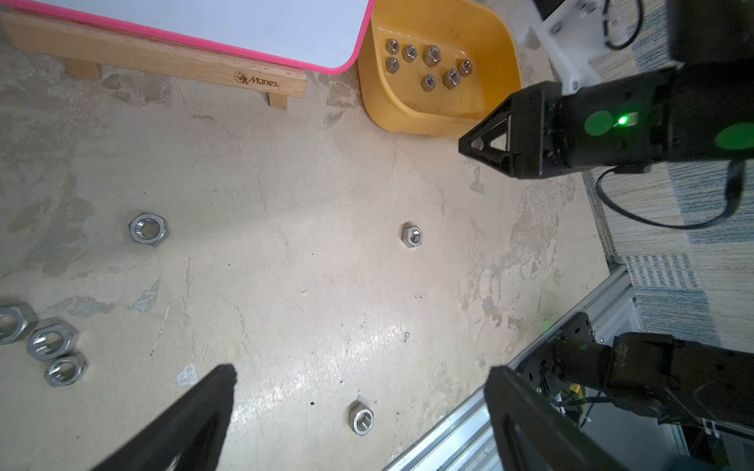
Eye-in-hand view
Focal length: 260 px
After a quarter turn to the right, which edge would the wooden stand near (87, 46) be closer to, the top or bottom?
top
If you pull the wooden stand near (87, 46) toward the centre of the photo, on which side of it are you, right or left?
right
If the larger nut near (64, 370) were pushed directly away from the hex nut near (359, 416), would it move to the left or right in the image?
left
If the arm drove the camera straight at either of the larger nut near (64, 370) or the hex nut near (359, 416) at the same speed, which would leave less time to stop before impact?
the larger nut
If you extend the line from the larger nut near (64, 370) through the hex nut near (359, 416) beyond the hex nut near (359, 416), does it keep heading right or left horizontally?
right
